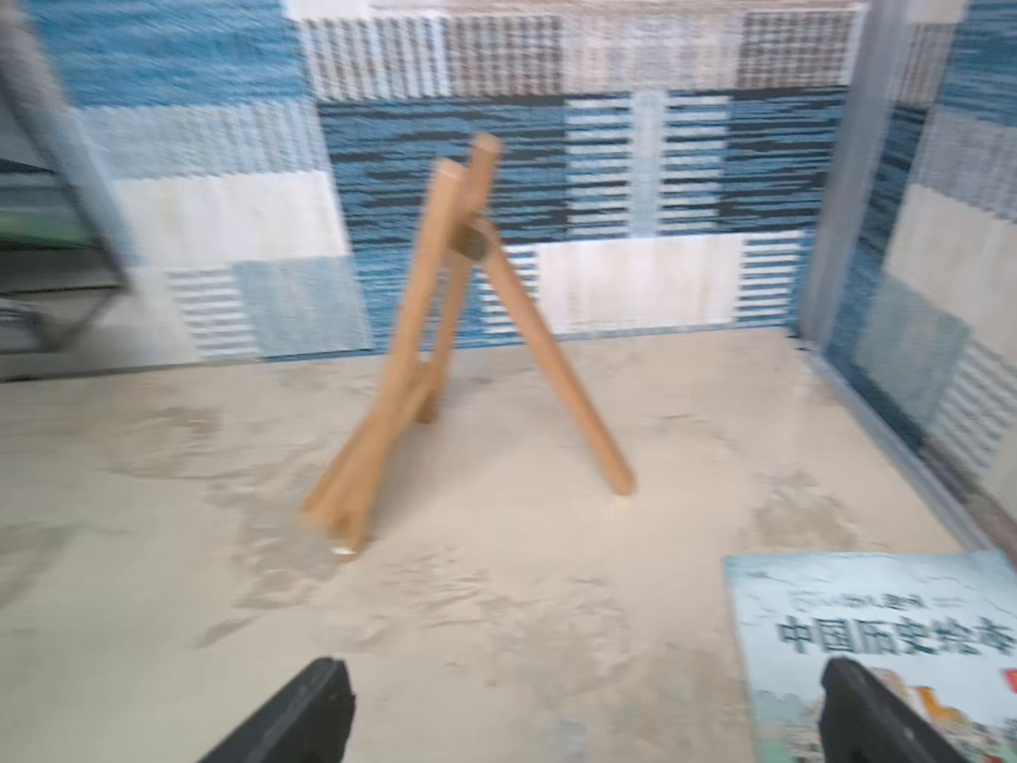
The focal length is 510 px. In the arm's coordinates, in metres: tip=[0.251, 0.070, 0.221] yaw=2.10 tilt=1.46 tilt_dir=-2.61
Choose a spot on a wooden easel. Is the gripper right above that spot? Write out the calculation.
Wooden easel: pixel (448, 344)
Spot straight below the gripper: below the image
Gap right in the image ≈ -0.127 m
Gap up in the image ≈ 0.353 m
Image right, in the arm's axes = (cos(yaw), sin(yaw)) = (cos(2.10), sin(2.10)) = (-0.505, 0.863)
Image up, in the arm's axes = (-sin(yaw), cos(yaw)) = (-0.863, -0.505)
Move = gap right * image right + gap up * image up = -0.127 * (-0.505, 0.863) + 0.353 * (-0.863, -0.505) = (-0.241, -0.288) m
Goal = tip + move = (0.251, 0.070) + (-0.241, -0.288) = (0.010, -0.218) m
Distance to move = sqrt((-0.241)^2 + (-0.288)^2) = 0.376 m
Lined up (within 0.02 m)? 0.376 >= 0.02, so no
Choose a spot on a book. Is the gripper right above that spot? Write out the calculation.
Book: pixel (926, 661)
Spot straight below the gripper: below the image
Gap right in the image ≈ 0.203 m
Gap up in the image ≈ 0.131 m
Image right, in the arm's axes = (cos(yaw), sin(yaw)) = (cos(2.10), sin(2.10)) = (-0.505, 0.863)
Image up, in the arm's axes = (-sin(yaw), cos(yaw)) = (-0.863, -0.505)
Move = gap right * image right + gap up * image up = 0.203 * (-0.505, 0.863) + 0.131 * (-0.863, -0.505) = (-0.216, 0.109) m
Goal = tip + move = (0.251, 0.070) + (-0.216, 0.109) = (0.035, 0.179) m
Distance to move = sqrt((-0.216)^2 + 0.109^2) = 0.242 m
Lined up (within 0.02 m)? 0.242 >= 0.02, so no
